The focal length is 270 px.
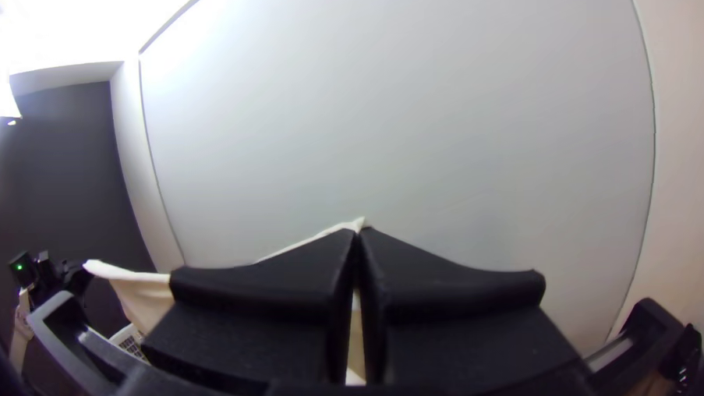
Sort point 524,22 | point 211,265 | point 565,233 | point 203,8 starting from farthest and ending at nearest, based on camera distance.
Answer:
point 211,265
point 203,8
point 565,233
point 524,22

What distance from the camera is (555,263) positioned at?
553 millimetres

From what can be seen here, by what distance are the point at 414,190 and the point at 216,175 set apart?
2.203 ft

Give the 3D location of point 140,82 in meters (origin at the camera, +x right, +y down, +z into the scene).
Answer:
(-1.042, -0.514, 0.907)

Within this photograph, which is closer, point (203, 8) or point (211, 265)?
point (203, 8)

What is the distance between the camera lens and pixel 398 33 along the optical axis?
506mm

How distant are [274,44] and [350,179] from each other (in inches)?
16.75

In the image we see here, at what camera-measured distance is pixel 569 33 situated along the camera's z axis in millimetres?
360

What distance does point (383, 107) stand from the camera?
22.95 inches

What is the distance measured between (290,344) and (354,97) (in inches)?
24.29

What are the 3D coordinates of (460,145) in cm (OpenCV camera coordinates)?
(24.1, -11.2, 55.2)

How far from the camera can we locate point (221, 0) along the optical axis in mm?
618

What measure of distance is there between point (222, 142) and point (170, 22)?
1.967ft

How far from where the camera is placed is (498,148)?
1.714 feet

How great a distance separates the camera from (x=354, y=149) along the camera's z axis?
0.644 m

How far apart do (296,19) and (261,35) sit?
0.122 metres

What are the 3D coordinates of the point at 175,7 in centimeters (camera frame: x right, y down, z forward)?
(-71.4, -71.5, 67.7)

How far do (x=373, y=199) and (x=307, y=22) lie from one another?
486mm

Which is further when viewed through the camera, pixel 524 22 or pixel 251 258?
pixel 251 258

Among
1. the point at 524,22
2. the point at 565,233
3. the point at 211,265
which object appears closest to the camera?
the point at 524,22

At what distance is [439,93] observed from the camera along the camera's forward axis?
0.527 m

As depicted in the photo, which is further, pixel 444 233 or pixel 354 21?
pixel 444 233

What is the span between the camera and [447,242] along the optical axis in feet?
2.104
